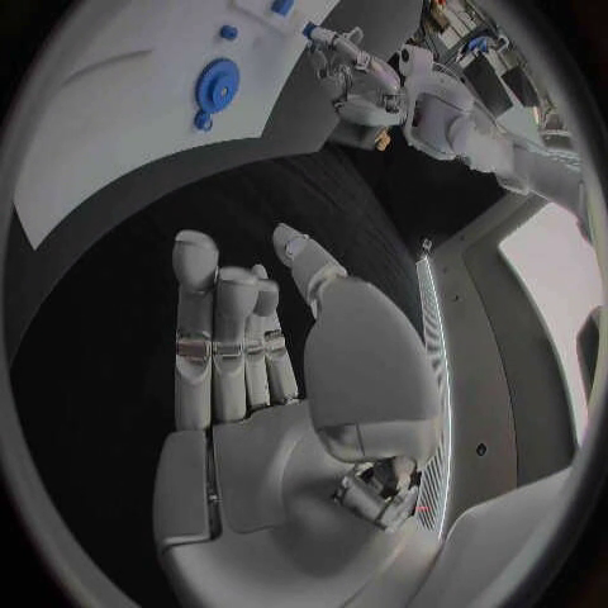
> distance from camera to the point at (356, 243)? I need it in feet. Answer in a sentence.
Relative to the camera, the point at (356, 243) sits at a depth of 4.5 feet.
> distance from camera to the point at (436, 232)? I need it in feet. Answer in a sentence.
Relative to the camera, the point at (436, 232) sits at a depth of 7.2 feet.
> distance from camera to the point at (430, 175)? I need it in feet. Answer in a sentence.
Relative to the camera, the point at (430, 175) sits at a depth of 5.9 feet.
